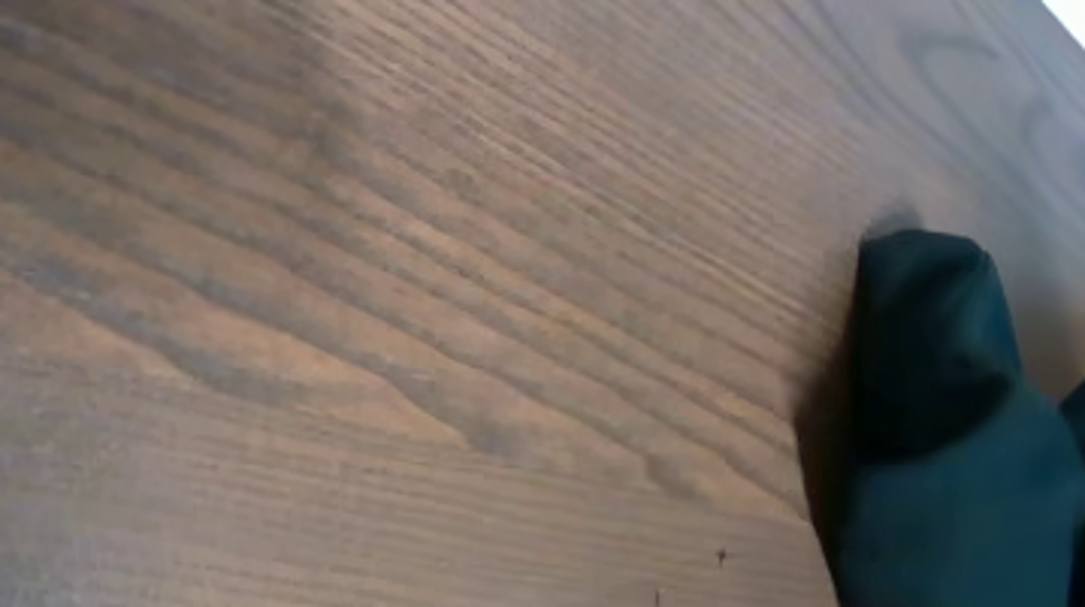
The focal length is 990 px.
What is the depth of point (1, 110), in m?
0.22
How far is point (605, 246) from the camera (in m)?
0.34
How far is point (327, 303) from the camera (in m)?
0.27
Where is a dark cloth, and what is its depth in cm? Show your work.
Location: (971, 499)
Endpoints: (839, 529), (1073, 549)
Span in the image = √((1073 − 839)² + (549 − 529)²) = 235 px
Actual span ≈ 9.4 cm
Distance from the camera = focal length × actual span / span in the image = 990 × 9.4 / 235 = 39.6 cm
